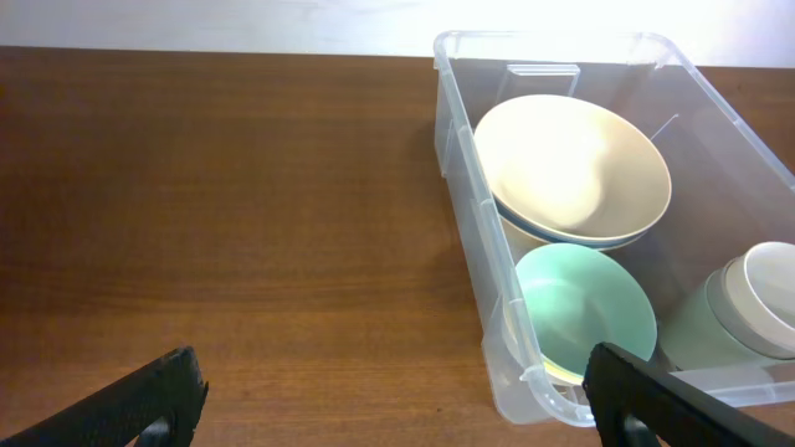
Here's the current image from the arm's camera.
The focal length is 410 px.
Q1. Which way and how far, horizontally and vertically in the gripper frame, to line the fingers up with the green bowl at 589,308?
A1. 0.177 meters right and 0.160 meters down.

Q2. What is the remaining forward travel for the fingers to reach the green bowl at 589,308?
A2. ~0.229 meters.

